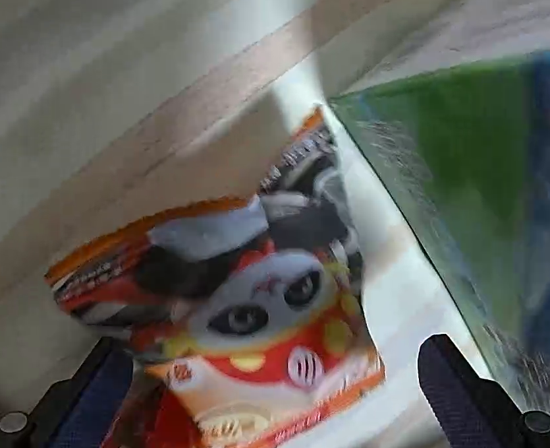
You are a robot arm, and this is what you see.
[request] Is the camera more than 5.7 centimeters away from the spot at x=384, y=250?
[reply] Yes.
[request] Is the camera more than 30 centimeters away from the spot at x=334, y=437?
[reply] No.
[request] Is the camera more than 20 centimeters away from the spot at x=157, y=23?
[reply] No.
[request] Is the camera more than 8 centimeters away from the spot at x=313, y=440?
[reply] Yes.
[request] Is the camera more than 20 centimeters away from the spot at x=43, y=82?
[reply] No.
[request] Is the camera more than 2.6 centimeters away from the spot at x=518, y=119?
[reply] Yes.
